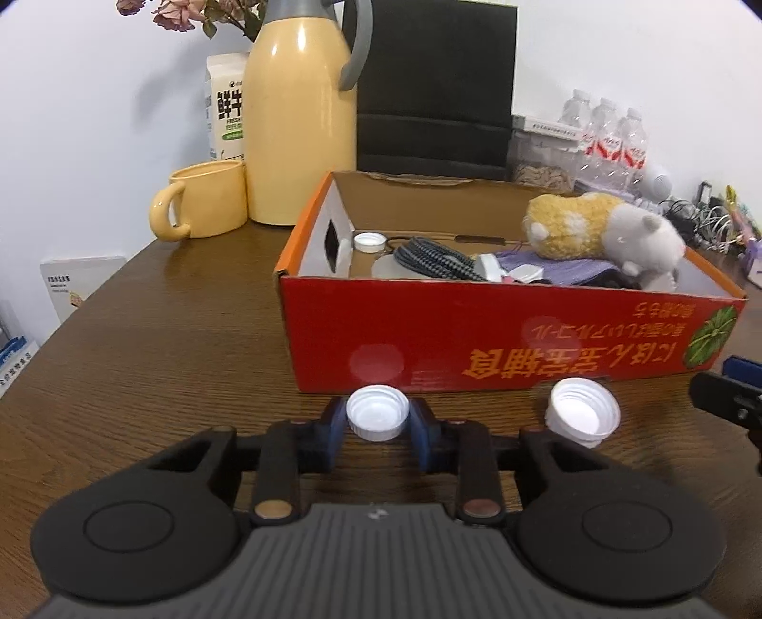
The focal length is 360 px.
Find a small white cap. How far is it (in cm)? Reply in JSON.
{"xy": [376, 409], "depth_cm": 15.5}
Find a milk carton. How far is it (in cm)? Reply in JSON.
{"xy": [223, 91], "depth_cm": 37.0}
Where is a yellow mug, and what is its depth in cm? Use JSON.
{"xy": [207, 194], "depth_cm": 34.9}
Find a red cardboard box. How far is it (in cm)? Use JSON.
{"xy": [355, 329], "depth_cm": 15.7}
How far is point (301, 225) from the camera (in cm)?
18.9
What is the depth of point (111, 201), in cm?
62.7
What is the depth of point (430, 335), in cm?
16.0
